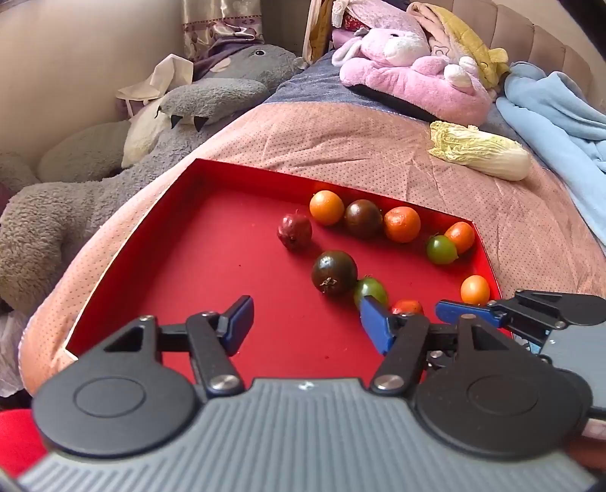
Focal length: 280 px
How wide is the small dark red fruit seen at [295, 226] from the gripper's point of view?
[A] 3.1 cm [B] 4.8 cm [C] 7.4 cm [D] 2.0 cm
A
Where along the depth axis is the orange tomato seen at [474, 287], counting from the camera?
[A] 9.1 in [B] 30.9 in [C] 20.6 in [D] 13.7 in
A
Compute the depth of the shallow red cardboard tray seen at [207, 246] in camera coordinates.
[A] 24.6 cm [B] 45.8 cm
A
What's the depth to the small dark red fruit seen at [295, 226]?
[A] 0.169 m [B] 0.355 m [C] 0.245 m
C
